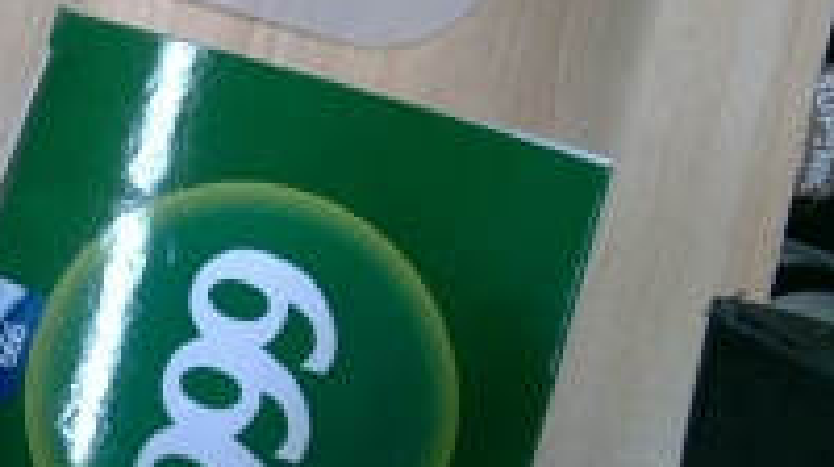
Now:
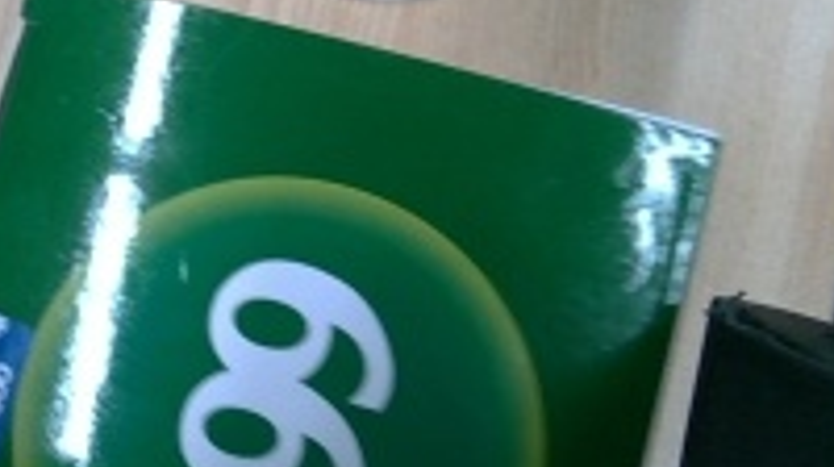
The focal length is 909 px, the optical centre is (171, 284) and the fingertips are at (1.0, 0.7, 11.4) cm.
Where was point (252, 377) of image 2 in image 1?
[222, 343]
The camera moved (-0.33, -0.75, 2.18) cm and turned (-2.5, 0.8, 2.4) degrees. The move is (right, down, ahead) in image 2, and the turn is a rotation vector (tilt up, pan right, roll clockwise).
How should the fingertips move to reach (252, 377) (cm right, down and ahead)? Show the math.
Same point in image 1: (222, 343)
Lens distortion: small
With the camera's turn undone = (222, 343) rotated by (2.5, -0.8, -2.4) degrees = (211, 301)
Shift in y = 301 - 377 = -76 px
Pixels from centre = 301 - 284 = 17 px
Depth = (focal length × move down - pixels from centre × move ahead) / shift = (909 × (-0.75) - 17 × 2.18) / (-76) = (-681.75 - 37.06) / (-76) = -718.81 / (-76) = 9.5 cm
Right of the camera = (x - centre x) × depth / focal length = (252 - 171) × 9.5 / 909 = 0.8 cm
Down from the camera = (y - centre y) × depth / focal length = (377 - 284) × 9.5 / 909 = 1.0 cm
Offset = (right, down, depth) - fingertips = (0.8, 1.0, 9.5) - (1.0, 0.7, 11.4) = (-0.2, 0.3, -1.9) cm
Between the fingers? yes
